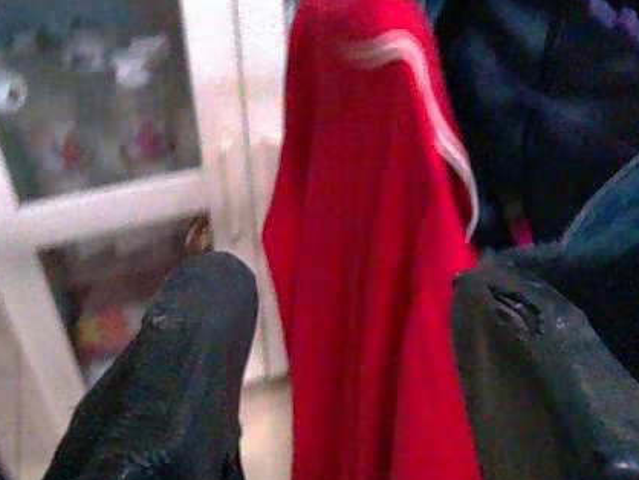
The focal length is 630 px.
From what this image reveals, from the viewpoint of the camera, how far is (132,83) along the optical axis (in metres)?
0.79

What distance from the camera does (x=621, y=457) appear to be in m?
0.06

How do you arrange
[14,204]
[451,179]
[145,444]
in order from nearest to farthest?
[145,444] → [451,179] → [14,204]

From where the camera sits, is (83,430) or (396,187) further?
(396,187)

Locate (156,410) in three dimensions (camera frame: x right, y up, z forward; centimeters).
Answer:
(-1.7, -1.8, 6.4)

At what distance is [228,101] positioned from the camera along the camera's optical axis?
78.1 cm

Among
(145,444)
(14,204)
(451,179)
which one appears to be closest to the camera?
(145,444)

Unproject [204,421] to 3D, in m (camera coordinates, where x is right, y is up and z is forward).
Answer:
(-0.012, -0.019, 0.066)

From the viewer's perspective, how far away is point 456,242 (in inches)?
10.37

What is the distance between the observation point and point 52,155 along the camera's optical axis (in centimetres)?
78.8

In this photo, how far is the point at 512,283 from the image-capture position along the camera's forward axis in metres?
0.09

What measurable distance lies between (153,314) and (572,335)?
52 mm

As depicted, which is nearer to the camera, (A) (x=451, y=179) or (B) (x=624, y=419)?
(B) (x=624, y=419)

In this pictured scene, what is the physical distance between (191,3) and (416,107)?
0.51 meters

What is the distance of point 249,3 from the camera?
716 millimetres

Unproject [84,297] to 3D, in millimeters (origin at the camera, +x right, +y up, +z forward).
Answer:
(-362, -89, 950)

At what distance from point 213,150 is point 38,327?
0.36 metres

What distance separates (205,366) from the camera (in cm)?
7.0

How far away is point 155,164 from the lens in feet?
2.74

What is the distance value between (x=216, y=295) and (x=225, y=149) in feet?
2.47

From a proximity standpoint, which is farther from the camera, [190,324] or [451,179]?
[451,179]

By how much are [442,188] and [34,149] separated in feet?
2.16
